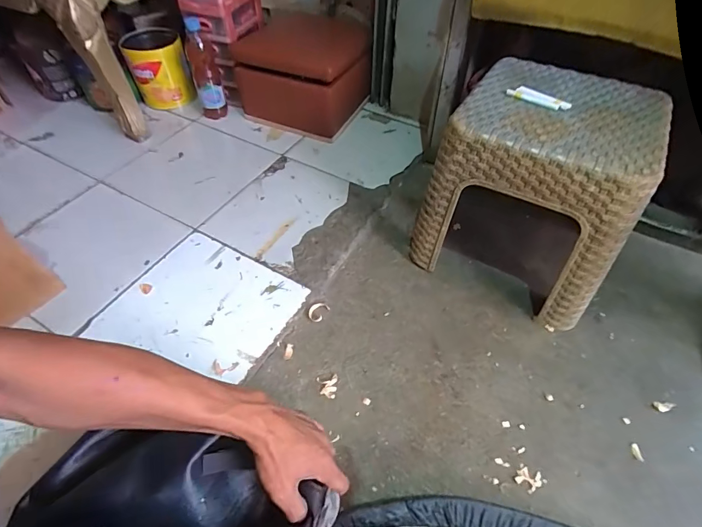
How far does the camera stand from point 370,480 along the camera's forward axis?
517 mm

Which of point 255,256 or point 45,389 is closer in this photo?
point 45,389

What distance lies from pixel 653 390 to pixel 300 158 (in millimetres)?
816

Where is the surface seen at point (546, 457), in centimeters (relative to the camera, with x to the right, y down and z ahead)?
(27.1, 27.0, 53.1)

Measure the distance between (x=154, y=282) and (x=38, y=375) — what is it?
413mm

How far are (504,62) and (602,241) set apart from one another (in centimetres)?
35.8

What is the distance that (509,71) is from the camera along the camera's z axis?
0.648m

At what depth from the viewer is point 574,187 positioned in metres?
0.499

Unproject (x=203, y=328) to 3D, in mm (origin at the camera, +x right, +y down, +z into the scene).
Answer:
(-250, 110, 649)

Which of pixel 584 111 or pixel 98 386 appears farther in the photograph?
pixel 584 111

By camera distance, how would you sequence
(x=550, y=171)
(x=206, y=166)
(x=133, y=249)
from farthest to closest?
1. (x=206, y=166)
2. (x=133, y=249)
3. (x=550, y=171)

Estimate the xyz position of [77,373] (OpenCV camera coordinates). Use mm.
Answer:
(-227, 92, 318)

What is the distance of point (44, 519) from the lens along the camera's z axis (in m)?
0.393

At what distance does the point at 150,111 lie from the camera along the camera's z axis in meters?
1.027

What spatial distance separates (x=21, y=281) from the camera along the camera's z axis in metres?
0.615

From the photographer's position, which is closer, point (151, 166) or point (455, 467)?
point (455, 467)

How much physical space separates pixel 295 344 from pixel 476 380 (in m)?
0.300

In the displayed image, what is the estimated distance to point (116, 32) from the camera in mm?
1049

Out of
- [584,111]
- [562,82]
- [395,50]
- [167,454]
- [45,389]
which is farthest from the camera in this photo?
[395,50]

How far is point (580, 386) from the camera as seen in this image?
599 millimetres

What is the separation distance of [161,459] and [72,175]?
2.493 ft

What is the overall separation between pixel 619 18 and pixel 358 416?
2.338 feet

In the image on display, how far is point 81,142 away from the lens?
96.0 centimetres
